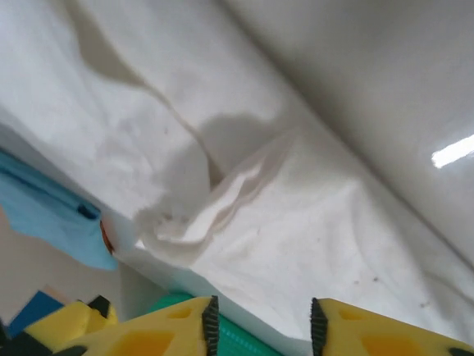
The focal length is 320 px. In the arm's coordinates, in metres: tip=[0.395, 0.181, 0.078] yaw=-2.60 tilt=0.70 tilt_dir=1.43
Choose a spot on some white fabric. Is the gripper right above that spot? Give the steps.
White fabric: at (293, 229)
Spot straight below the gripper: (340, 165)
Gap right in the image ≈ -0.012 m
Gap up in the image ≈ -0.053 m
Image right, in the arm's axes = (cos(yaw), sin(yaw)) = (cos(-2.60), sin(-2.60)) = (-0.857, -0.516)
Image up, in the arm's axes = (-sin(yaw), cos(yaw)) = (0.516, -0.857)
Move = gap right × image right + gap up × image up = -0.012 × (-0.857, -0.516) + (-0.053) × (0.516, -0.857) = (-0.017, 0.052) m
Target = tip + move = (0.395, 0.181) + (-0.017, 0.052) = (0.378, 0.233) m
Length of the move = √((-0.017)² + 0.052²) = 0.055 m
Lined up (within 0.02 m)? 0.055 ≥ 0.02, so no
